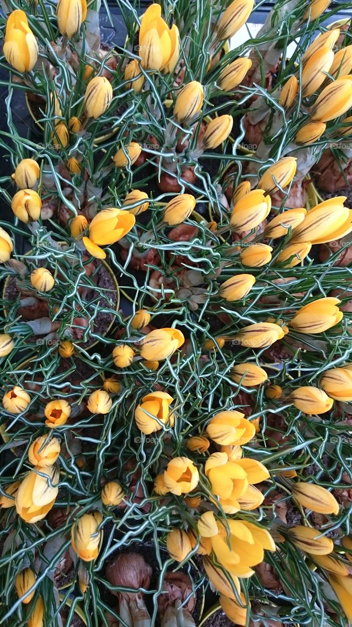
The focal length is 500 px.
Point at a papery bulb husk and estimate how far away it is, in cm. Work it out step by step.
Pixel: (129, 573)
Edge pixels: (105, 567), (150, 578)
Size in the image = sqrt((150 - 105)**2 + (578 - 567)**2) = 46 px
Physical size ~ 3.0 cm
Depth = focal length * physical size / size in the image = 500 * 3.0 / 46 = 32.6 cm
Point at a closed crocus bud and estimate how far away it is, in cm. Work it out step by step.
Pixel: (158, 41)
Edge pixels: (151, 4), (165, 71)
Size in the image = sqrt((165 - 151)**2 + (71 - 4)**2) = 68 px
Physical size ~ 3.4 cm
Depth = focal length * physical size / size in the image = 500 * 3.4 / 68 = 25.0 cm
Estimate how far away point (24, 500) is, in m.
0.230
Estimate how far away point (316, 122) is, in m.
0.285
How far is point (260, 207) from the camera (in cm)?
24.9
